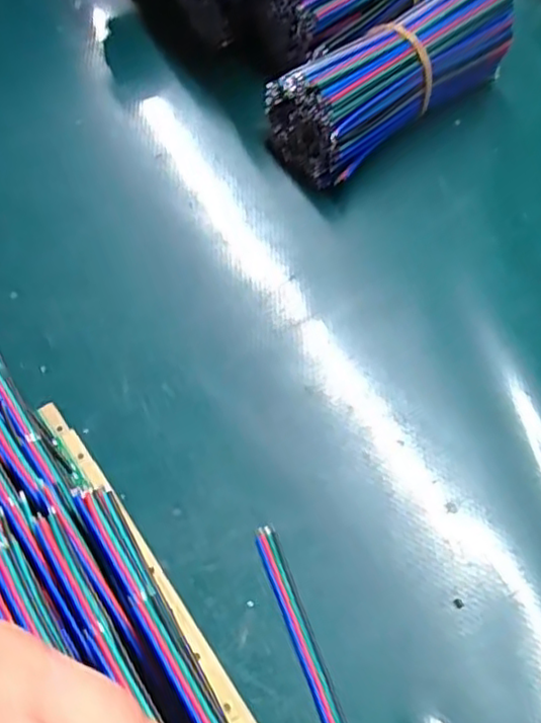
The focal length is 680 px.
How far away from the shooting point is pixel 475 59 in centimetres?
27.9

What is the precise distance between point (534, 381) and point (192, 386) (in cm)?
11.9

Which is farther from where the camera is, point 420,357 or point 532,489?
point 420,357

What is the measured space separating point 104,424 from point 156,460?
2.1 centimetres

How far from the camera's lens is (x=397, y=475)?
21.8cm

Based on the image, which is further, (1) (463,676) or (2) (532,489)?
(2) (532,489)

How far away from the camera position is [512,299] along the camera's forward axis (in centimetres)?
25.1

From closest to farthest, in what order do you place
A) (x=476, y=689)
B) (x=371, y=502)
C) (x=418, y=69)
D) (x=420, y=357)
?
(x=476, y=689), (x=371, y=502), (x=420, y=357), (x=418, y=69)

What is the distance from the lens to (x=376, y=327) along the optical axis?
24.5 cm

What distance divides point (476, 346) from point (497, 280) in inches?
1.23

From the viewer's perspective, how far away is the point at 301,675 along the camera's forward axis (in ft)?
0.627

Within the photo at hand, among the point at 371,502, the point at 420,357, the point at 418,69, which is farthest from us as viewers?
the point at 418,69

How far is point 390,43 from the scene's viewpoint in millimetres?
261

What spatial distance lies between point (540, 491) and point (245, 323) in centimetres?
11.5

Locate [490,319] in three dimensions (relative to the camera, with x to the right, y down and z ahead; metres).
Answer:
(0.080, -0.015, 0.246)

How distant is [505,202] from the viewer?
0.276 metres

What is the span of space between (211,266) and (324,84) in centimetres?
7.6

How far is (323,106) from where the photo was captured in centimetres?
24.9

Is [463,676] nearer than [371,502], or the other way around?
[463,676]

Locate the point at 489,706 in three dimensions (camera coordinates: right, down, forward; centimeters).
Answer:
(6.3, 9.8, 18.5)

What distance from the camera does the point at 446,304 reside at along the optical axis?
0.250 metres

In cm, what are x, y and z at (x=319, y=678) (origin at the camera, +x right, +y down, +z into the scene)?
(1.4, 9.2, 19.1)

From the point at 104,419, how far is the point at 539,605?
150mm
